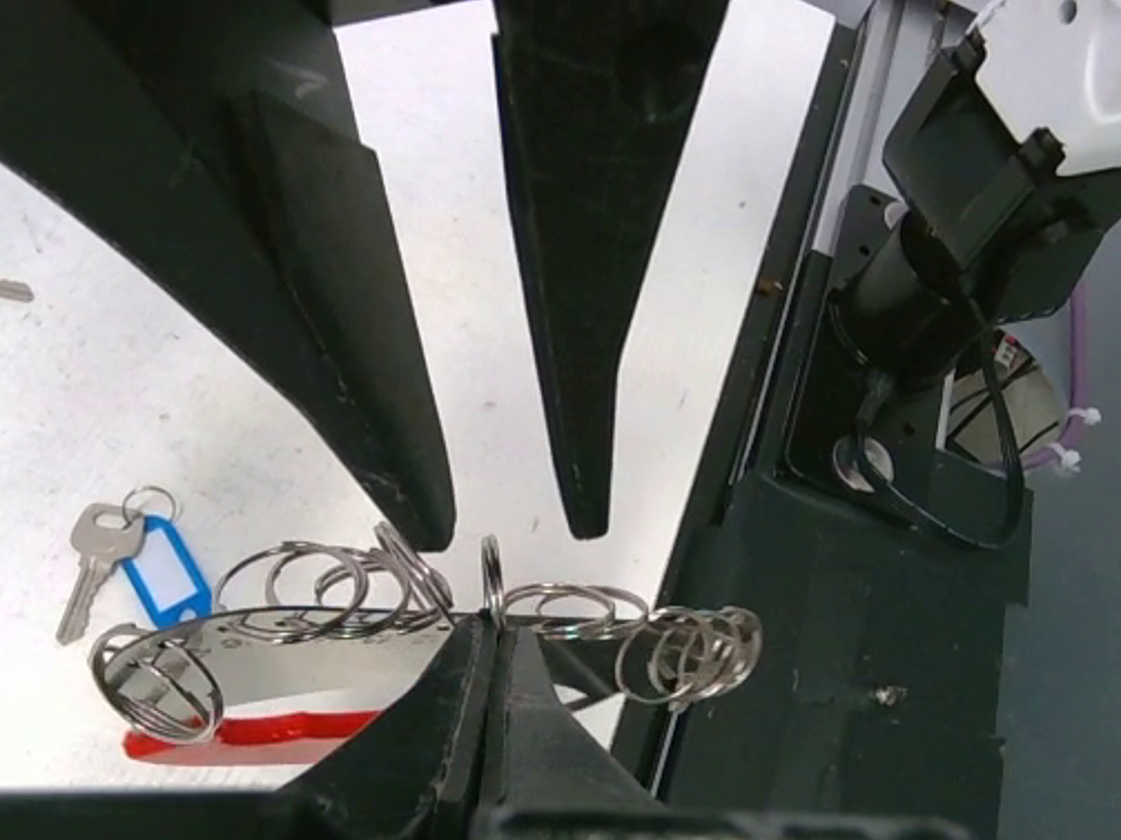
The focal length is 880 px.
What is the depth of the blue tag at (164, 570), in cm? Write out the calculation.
Actual span ≈ 2.2 cm
Edge pixels: (133, 588), (190, 557)
Span in pixels = sqrt((190 - 133)^2 + (588 - 557)^2) = 65 px
Depth = focal length * actual span / span in pixels = 880 * 2.2 / 65 = 29.8 cm
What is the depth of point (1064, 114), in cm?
27.5
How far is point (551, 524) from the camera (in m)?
0.357
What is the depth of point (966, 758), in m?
0.351
